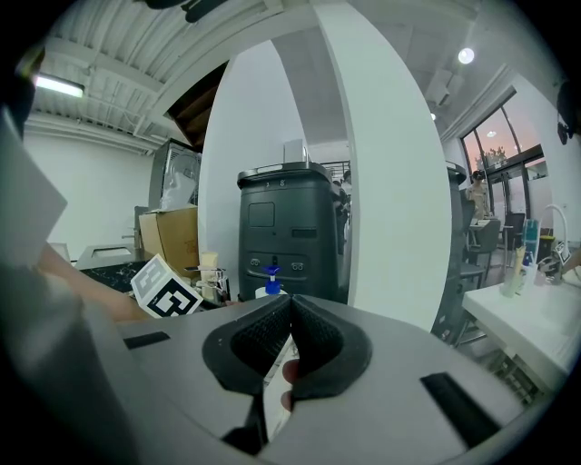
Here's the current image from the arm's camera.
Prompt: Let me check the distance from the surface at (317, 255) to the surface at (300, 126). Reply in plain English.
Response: That's roughly 3.070 meters.

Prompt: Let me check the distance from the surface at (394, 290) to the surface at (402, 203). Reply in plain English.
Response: That's roughly 0.176 meters.

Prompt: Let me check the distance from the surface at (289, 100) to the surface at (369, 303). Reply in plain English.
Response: That's roughly 3.007 meters.

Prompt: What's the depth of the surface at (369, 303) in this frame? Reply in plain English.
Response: Its depth is about 0.249 meters.

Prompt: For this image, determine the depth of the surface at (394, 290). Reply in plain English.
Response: About 0.231 meters from the camera.

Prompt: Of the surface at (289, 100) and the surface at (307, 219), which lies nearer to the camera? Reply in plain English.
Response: Pretty sure it's the surface at (307, 219).

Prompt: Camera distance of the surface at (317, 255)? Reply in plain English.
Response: Looks like 0.621 meters.

